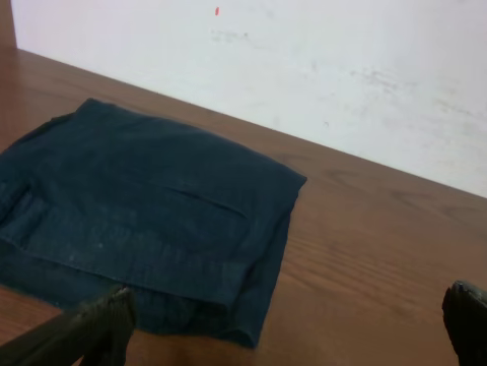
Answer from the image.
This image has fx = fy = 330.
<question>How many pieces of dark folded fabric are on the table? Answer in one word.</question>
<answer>One</answer>
<question>In 3D, how far are the fingertips from the folded garment at 137,224 (centimetres)?</question>
<answer>Approximately 21.4 cm.</answer>
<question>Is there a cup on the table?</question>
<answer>No, there is no cup on the table.</answer>
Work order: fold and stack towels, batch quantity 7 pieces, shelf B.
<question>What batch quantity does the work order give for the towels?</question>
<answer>The work order gives a batch quantity of 7 pieces.</answer>
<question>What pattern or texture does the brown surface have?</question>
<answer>It has a wood-grain pattern.</answer>
